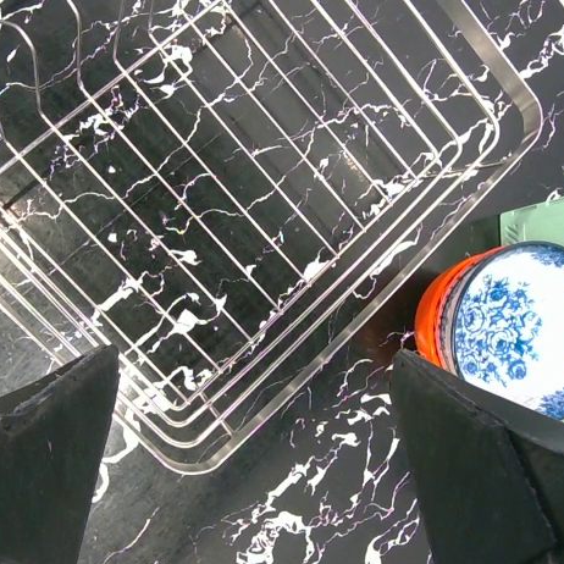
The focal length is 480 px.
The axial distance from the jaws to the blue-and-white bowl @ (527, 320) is 131 mm.
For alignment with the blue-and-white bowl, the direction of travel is right.
